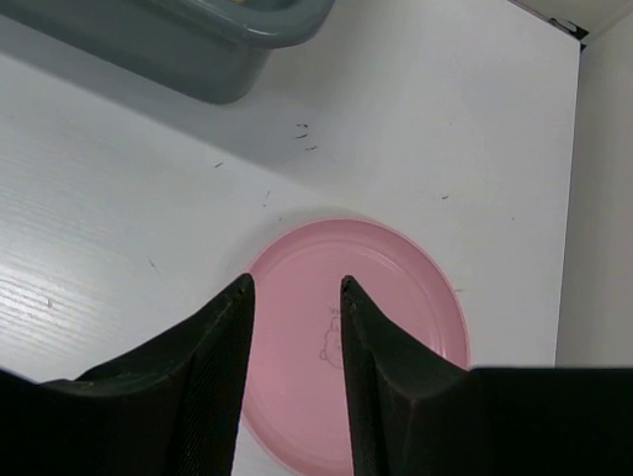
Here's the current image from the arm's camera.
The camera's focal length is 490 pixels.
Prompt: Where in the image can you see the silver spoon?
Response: This image doesn't seem to have a silver spoon in it.

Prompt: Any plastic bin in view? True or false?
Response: true

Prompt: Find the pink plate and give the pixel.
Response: (391, 274)

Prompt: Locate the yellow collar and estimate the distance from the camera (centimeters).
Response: I can't answer that: there isn't a yellow collar in the photo.

